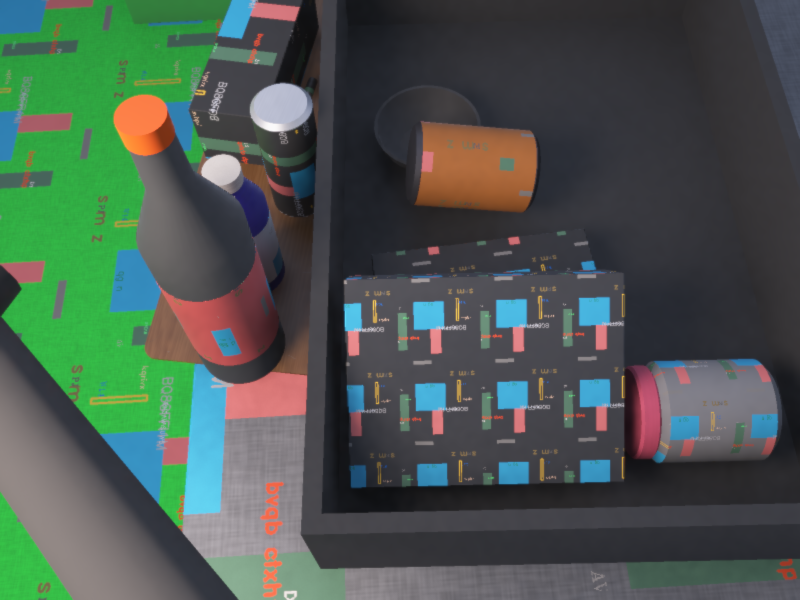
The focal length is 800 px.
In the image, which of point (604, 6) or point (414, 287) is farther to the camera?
point (604, 6)

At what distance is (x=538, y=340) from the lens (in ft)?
1.939

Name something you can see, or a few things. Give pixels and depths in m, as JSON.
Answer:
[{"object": "bottle", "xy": [200, 251], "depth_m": 0.526}]

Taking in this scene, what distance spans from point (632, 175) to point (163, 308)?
0.469m

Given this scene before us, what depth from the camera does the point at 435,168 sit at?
2.252 feet

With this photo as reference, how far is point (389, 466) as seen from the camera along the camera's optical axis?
600 millimetres

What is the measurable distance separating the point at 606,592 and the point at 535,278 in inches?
9.74

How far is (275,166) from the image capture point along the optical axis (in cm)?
71.0

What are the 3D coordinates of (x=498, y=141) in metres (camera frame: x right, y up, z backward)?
(0.086, 0.138, -0.698)

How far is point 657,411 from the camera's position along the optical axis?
0.598 meters

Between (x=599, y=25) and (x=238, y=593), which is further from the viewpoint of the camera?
(x=599, y=25)

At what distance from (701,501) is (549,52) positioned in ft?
1.631

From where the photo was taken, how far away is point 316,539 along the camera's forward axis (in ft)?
1.739

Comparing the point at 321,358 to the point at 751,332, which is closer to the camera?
the point at 321,358

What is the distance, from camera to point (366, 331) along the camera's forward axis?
591mm

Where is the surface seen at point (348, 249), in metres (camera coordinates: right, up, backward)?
(-0.049, 0.048, -0.759)

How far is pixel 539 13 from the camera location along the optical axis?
2.920 feet

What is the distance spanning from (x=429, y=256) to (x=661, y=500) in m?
0.278
